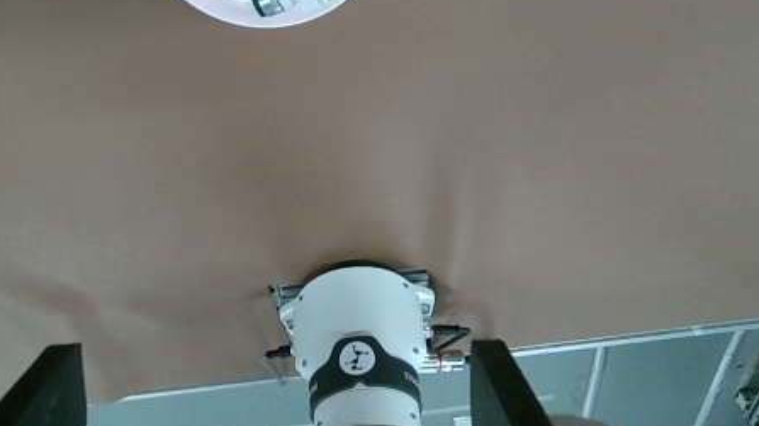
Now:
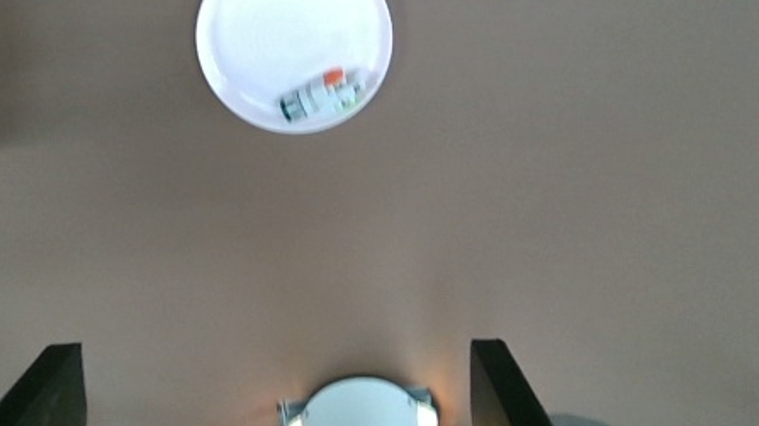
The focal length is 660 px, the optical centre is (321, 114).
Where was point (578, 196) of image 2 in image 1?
[602, 82]
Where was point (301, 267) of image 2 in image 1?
[287, 165]
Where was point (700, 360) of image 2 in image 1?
[710, 235]
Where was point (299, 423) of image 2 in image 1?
[293, 310]
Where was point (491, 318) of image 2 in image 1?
[496, 205]
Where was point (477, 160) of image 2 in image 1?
[489, 48]
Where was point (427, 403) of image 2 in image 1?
[424, 284]
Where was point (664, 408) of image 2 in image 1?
[665, 277]
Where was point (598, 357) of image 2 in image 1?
[604, 236]
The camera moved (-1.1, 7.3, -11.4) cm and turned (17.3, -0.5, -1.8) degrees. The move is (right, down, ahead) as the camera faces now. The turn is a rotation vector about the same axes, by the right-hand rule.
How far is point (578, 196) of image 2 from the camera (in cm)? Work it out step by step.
Match in image 1: (602, 82)
Lens distortion: small
Corrected for the turn = (602, 82) rotated by (-17.3, 0.5, 1.8) degrees = (616, 295)
Shift in y = 295 - 196 = 99 px
Pixels from centre = 295 - 114 = 181 px
Depth = (focal length * move down - pixels from centre * move ahead) / shift = (660 * 7.3 - 181 * (-11.4)) / 99 = (4818 - (-2063.4)) / 99 = 6881.4 / 99 = 69.5 cm
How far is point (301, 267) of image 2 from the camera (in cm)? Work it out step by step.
Match in image 1: (287, 165)
Lens distortion: small
Corrected for the turn = (287, 165) rotated by (-17.3, 0.5, 1.8) degrees = (286, 376)
Shift in y = 376 - 267 = 109 px
Pixels from centre = 376 - 114 = 262 px
Depth = (focal length * move down - pixels from centre * move ahead) / shift = (660 * 7.3 - 262 * (-11.4)) / 109 = (4818 - (-2986.8)) / 109 = 7804.8 / 109 = 71.6 cm
